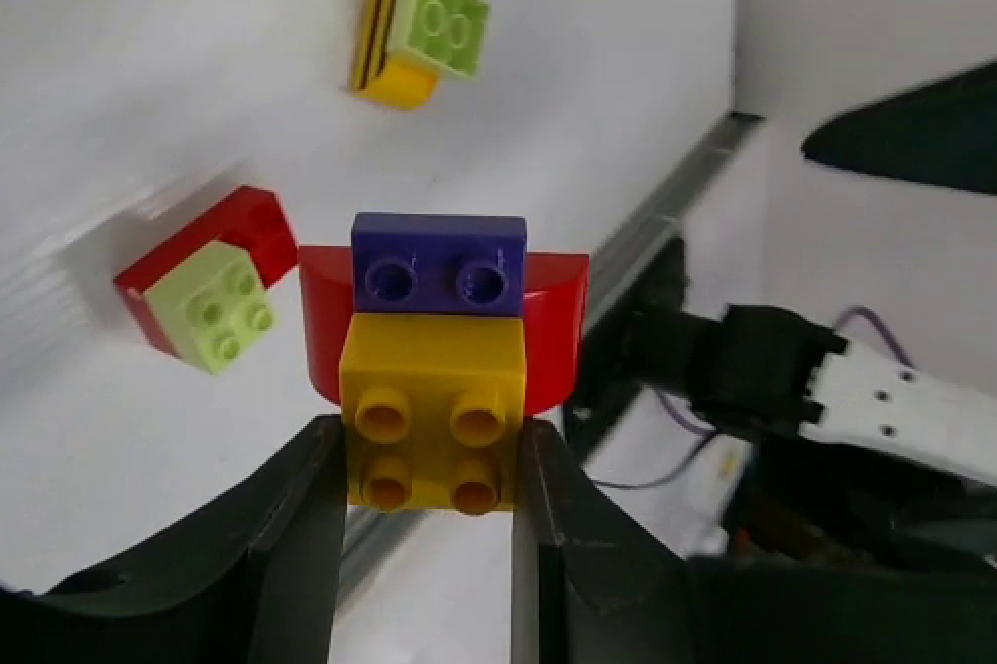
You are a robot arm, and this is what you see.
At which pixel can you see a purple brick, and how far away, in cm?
(438, 263), 14.3 cm

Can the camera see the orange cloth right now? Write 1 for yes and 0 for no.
0

